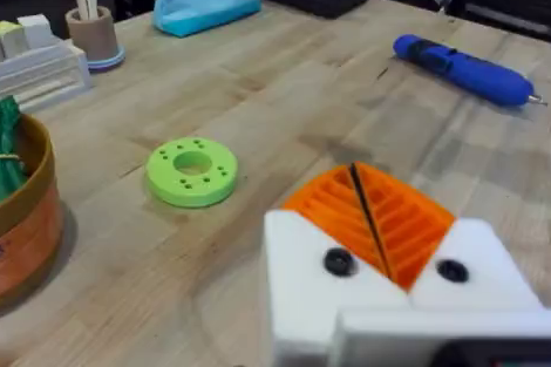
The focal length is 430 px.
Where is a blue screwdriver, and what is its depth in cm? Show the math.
Position in the image: (494, 81)
Edges: (464, 88), (476, 59)
Apparent span = √((476 − 464)² + (88 − 59)²) = 31 px
Real span ≈ 4.1 cm
Depth = focal length × real span ÷ apparent span = 430 × 4.1 ÷ 31 = 56.9 cm
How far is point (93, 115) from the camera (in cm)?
50.5
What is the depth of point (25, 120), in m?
0.321
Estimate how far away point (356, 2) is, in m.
0.849
